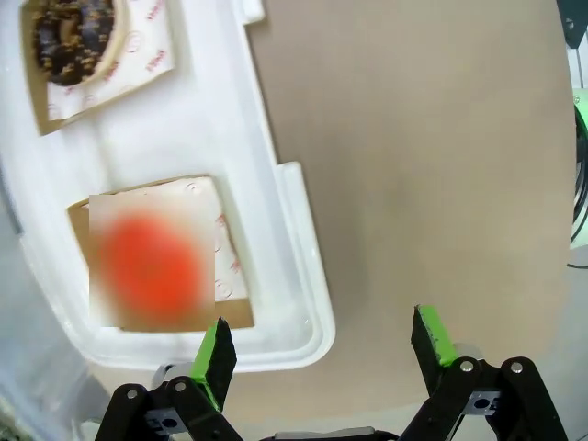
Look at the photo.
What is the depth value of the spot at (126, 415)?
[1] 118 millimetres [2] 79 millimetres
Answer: 2
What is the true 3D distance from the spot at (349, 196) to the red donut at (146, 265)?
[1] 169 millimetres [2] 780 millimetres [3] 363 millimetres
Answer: 1
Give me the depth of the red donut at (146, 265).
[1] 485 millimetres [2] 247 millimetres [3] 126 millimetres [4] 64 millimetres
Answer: 2
